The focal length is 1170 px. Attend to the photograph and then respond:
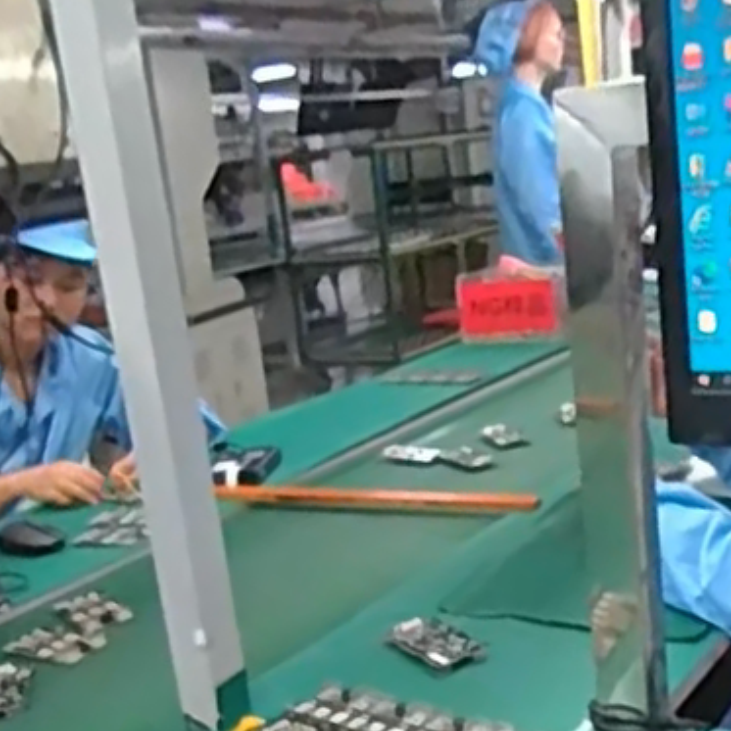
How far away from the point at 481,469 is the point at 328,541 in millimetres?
267

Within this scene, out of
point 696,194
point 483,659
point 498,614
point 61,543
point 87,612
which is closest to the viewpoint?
point 696,194

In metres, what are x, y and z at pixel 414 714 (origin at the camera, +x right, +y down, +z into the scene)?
(0.039, 0.278, 0.908)

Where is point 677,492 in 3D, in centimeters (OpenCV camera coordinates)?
(31.2, 12.7, 115.4)

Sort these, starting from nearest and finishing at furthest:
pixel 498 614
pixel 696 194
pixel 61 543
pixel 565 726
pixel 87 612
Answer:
pixel 696 194, pixel 565 726, pixel 498 614, pixel 87 612, pixel 61 543

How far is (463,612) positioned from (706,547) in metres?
0.240

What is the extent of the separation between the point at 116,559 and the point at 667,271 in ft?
3.142

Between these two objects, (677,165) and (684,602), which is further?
(684,602)

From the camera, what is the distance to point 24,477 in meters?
1.770

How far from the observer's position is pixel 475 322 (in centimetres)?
263.7

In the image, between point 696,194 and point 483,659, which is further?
point 483,659

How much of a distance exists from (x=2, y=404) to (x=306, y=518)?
0.487m

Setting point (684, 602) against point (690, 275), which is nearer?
point (690, 275)

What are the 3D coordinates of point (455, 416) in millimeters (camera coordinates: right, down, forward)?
(148, 85, 1917)

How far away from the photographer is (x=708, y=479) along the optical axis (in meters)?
1.404

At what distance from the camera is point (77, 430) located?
6.495ft

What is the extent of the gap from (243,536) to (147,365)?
750mm

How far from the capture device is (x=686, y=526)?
107.5 centimetres

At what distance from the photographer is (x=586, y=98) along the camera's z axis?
72.7 cm

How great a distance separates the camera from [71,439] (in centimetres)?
197.9

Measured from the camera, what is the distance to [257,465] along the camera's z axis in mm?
1731

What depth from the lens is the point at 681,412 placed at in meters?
0.658

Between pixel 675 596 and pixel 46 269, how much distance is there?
111.6cm
